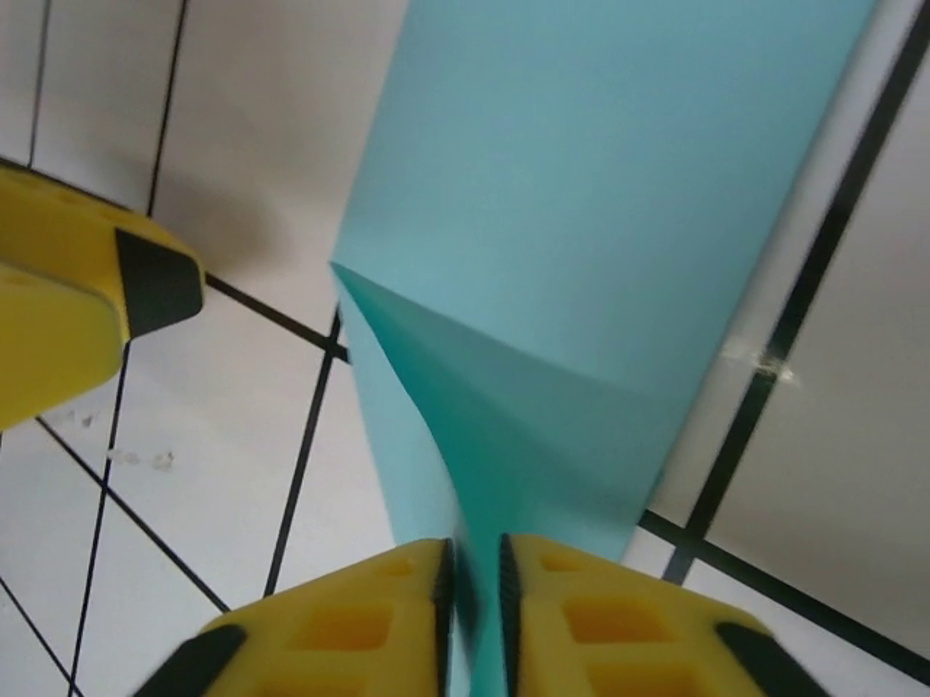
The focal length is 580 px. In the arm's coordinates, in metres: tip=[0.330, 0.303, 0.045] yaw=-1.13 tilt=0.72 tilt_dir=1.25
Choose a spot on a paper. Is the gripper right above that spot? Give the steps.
Paper: pixel (581, 218)
Going straight down, the gripper lands at: (554, 521)
Offset right in the picture ≈ 0.007 m
Offset up in the picture ≈ 0.062 m
Picture right, in the arm's axes = (cos(yaw), sin(yaw)) = (cos(-1.13), sin(-1.13)) = (0.427, -0.904)
Picture up, in the arm's axes = (-sin(yaw), cos(yaw)) = (0.904, 0.427)
Move = offset right · picture right + offset up · picture up = 0.007 · (0.427, -0.904) + 0.062 · (0.904, 0.427) = (0.059, 0.020) m
Target = tip + move = (0.330, 0.303) + (0.059, 0.020) = (0.389, 0.323) m
Length of the move = √(0.059² + 0.020²) = 0.062 m
Lined up (within 0.02 m)? 0.062 ≥ 0.02, so no
